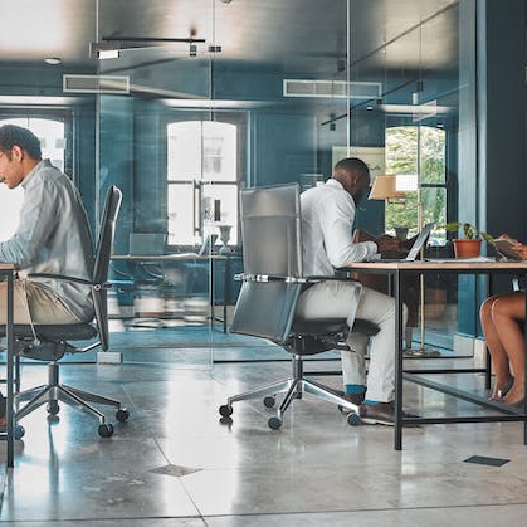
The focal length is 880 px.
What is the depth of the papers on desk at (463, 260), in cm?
373.8
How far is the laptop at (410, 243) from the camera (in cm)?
405.1
